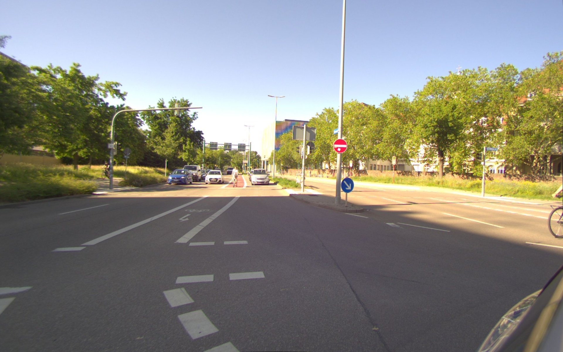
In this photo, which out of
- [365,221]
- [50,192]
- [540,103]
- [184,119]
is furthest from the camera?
[184,119]

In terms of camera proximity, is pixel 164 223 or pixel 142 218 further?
pixel 142 218

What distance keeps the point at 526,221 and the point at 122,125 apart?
117 feet

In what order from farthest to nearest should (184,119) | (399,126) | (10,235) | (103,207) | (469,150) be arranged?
(184,119) → (399,126) → (469,150) → (103,207) → (10,235)

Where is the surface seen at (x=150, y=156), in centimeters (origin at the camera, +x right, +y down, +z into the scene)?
(-2775, -341, 6333)

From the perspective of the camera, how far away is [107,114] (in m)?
33.1

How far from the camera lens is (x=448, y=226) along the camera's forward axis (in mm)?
7892

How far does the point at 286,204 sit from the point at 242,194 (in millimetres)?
5272

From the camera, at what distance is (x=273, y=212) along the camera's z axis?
412 inches

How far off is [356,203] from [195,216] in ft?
20.8

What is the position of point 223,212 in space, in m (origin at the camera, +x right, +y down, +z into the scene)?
(-1.89, 1.34, 10.13)

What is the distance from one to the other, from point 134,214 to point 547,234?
1135 centimetres

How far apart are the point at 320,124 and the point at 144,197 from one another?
64.7 m

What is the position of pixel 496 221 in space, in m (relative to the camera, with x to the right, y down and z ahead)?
(6.56, 1.39, 8.74)

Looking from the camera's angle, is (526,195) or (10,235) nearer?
(10,235)

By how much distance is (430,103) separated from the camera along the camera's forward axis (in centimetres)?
3455

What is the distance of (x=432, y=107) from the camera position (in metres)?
33.8

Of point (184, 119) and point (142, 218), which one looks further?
point (184, 119)

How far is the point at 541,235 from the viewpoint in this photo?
6812 millimetres

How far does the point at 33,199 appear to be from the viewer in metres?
12.7

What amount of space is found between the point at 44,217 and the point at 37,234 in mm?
2785

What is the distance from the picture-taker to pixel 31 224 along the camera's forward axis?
25.0 feet

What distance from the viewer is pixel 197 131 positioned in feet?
248
